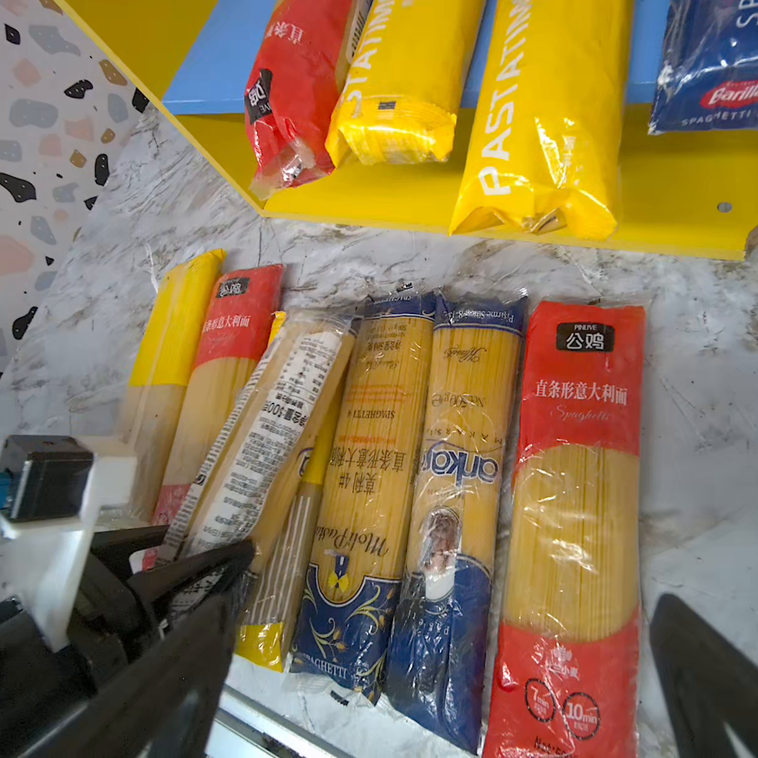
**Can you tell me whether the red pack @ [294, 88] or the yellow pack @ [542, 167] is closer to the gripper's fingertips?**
The yellow pack.

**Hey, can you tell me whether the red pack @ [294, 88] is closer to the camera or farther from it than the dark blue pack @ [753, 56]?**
Farther.

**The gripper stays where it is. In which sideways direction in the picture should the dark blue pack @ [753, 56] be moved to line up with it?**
Left.

